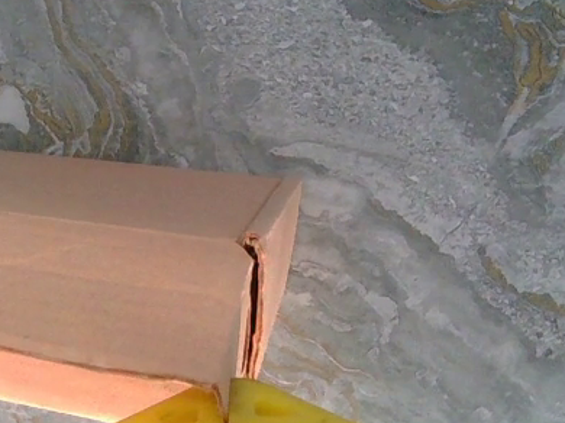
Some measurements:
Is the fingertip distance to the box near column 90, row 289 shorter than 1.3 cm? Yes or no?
no
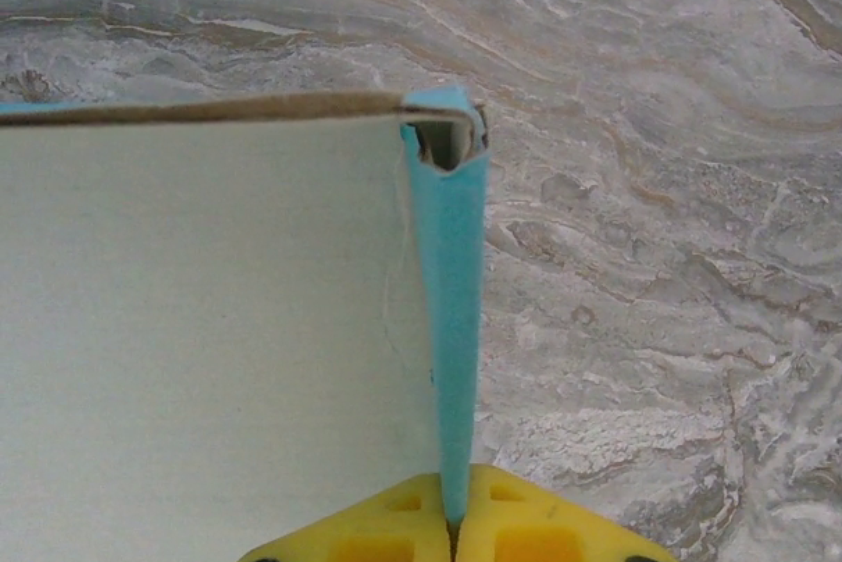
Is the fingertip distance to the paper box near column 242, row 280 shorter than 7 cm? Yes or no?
no
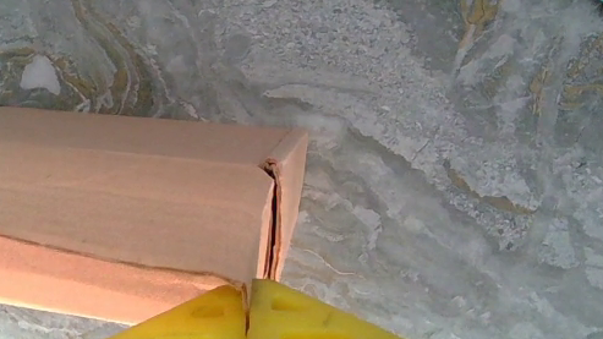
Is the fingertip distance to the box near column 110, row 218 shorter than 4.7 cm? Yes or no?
yes
